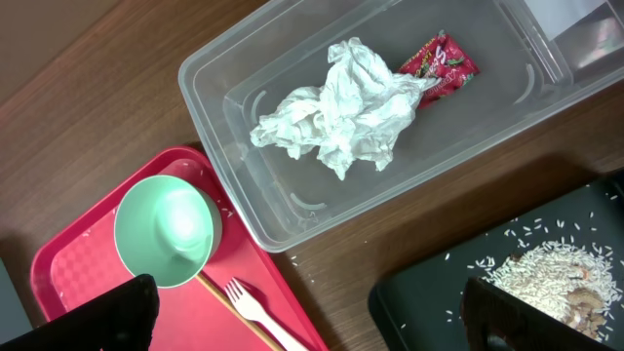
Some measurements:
EE-frame vertical error the shiny red wrapper (centimeters; count up as positive): 4.4
distance from camera to the white tissue (centimeters): 30.5
the white tissue left or right of hand: right
fingertip move to the white plastic fork (L/R, U/D, F/B) (centimeters; use signs: + is right and up and forward): [-7.0, -21.2, 18.9]
required lateral move for the shiny red wrapper: right
the red tray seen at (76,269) offset from gripper (L/R) (centimeters; count right as positive): -30.5
remaining TCP advance to the red tray (centimeters): 24.6
